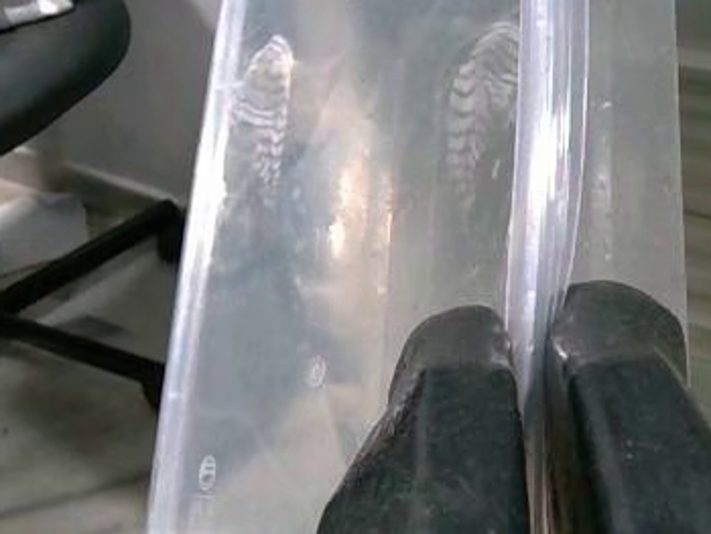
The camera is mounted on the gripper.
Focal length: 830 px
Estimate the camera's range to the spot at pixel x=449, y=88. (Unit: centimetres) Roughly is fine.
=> 18 cm
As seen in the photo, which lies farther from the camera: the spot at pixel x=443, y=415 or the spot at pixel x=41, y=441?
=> the spot at pixel x=41, y=441
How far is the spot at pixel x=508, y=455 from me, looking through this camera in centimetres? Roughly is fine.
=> 6 cm
